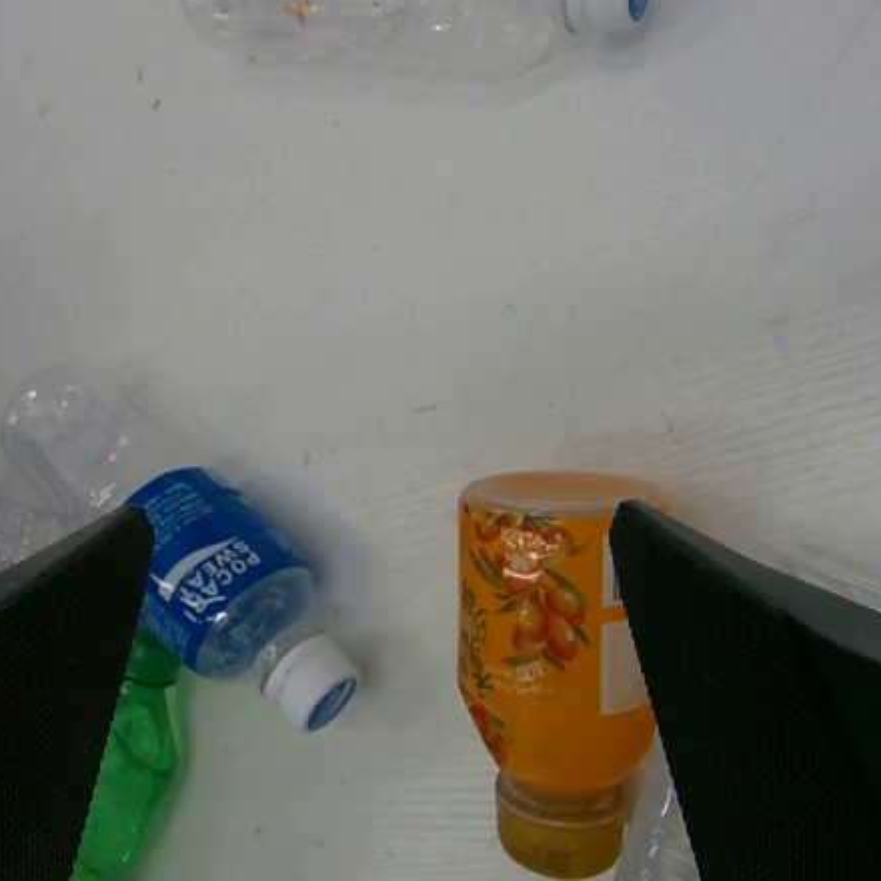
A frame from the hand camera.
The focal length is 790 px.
- Lateral offset direction of the orange bottle seen at [547, 665] relative to the TCP: left or right? Return JSON.
- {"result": "right"}
- Estimate how much forward motion is left before the fingertips draw even with the green bottle seen at [143, 759]. Use centimetres. Return JSON.
- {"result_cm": 2.5}
- How far is it, along the gripper's heading, from the fingertips to the blue-labelled bottle seen at [233, 585] in centimetres? Return JSON.
- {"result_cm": 5.7}
- So how far away from us is the orange bottle seen at [547, 665] in this picture in centimetres? Return JSON.
- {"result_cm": 21.5}
- State whether the blue-labelled bottle seen at [233, 585] appears left or right of the gripper. Return JSON.
- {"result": "left"}
- Does the end effector need a leftward or rightward shift to align with the green bottle seen at [143, 759]? Return JSON.
- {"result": "left"}
